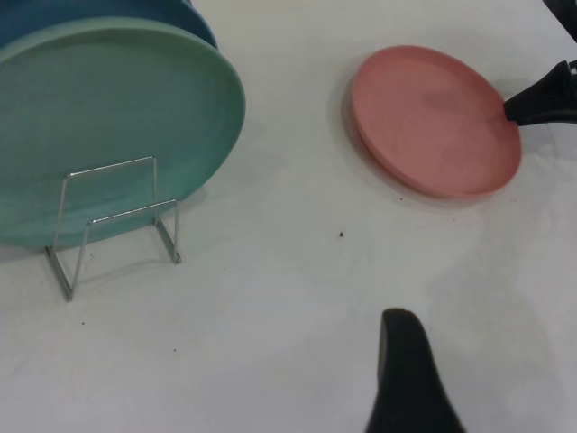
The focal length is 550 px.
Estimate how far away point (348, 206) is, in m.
0.522
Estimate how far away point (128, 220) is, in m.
0.435
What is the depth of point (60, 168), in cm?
37.5
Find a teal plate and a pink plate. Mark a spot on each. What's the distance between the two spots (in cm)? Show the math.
Teal plate: pixel (101, 92), depth ≈ 33.8 cm
Pink plate: pixel (431, 121), depth ≈ 60.8 cm
Difference in the image plane ≈ 26.9 cm
Depth difference = 60.8 − 33.8 = 27.0 cm
Straight-line distance = √(difference in the image plane² + depth difference²) = √(26.9² + 27.0²) = 38.1 cm
